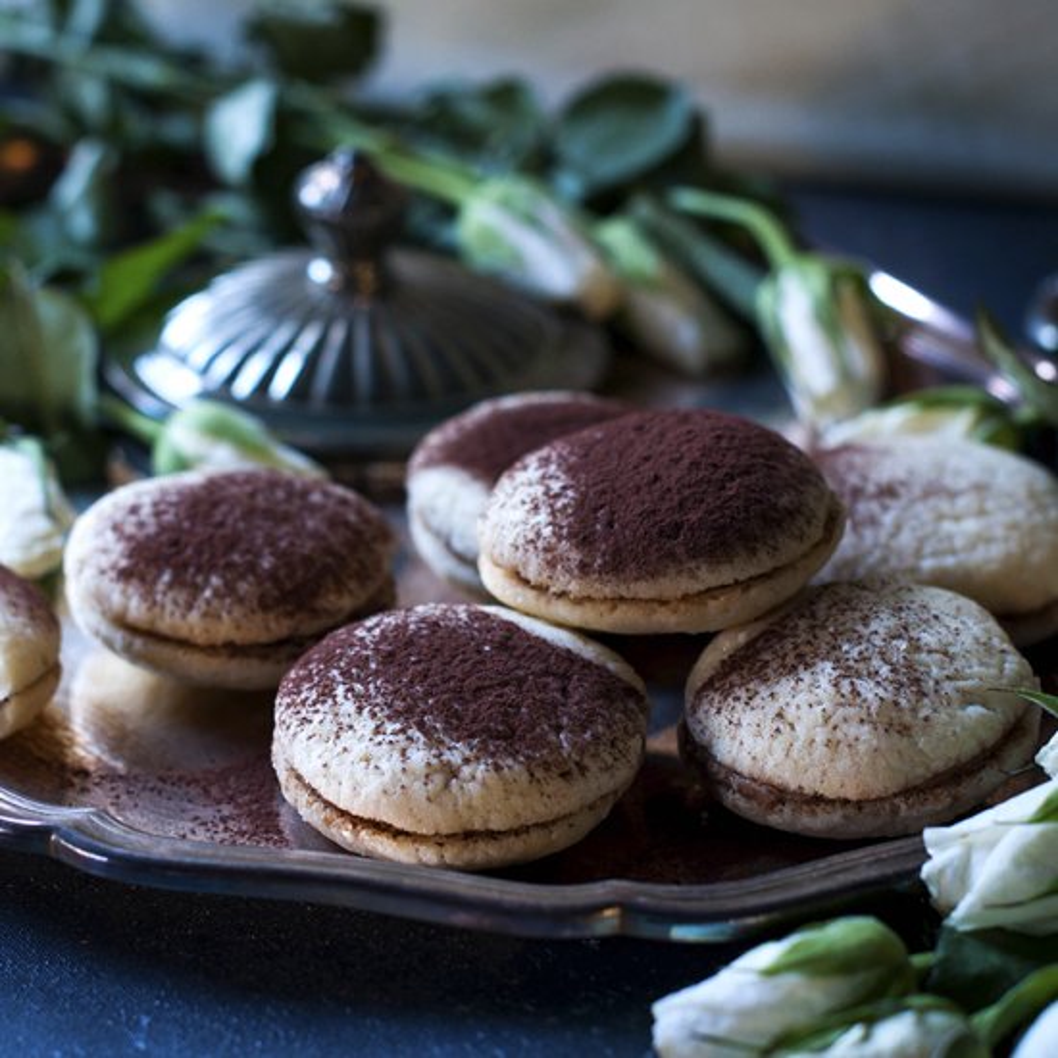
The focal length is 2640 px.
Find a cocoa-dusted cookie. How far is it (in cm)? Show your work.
Position in the image: (458, 735)
Edge pixels: (274, 739), (643, 731)
Apparent span = √((643 - 274)² + (739 - 731)²) = 369 px
Real span ≈ 5.1 cm
Distance from the camera = focal length × real span / apparent span = 2640 × 5.1 / 369 = 36.5 cm
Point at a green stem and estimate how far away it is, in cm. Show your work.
Position in the image: (389, 152)
Edge pixels: (289, 99), (470, 193)
Apparent span = √((470 - 289)² + (193 - 99)²) = 204 px
Real span ≈ 4.4 cm
Distance from the camera = focal length × real span / apparent span = 2640 × 4.4 / 204 = 56.9 cm
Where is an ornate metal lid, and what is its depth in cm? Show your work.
Position in the image: (354, 329)
Edge pixels: (108, 368), (593, 329)
Apparent span = √((593 - 108)² + (368 - 329)²) = 487 px
Real span ≈ 9.2 cm
Distance from the camera = focal length × real span / apparent span = 2640 × 9.2 / 487 = 49.9 cm
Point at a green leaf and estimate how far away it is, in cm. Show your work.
Position in the image: (622, 129)
Edge pixels: (556, 154), (691, 100)
Apparent span = √((691 - 556)² + (154 - 100)²) = 145 px
Real span ≈ 3.3 cm
Distance from the camera = focal length × real span / apparent span = 2640 × 3.3 / 145 = 60.1 cm
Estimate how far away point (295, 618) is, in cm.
39.5
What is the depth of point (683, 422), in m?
0.394
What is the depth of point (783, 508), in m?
0.376
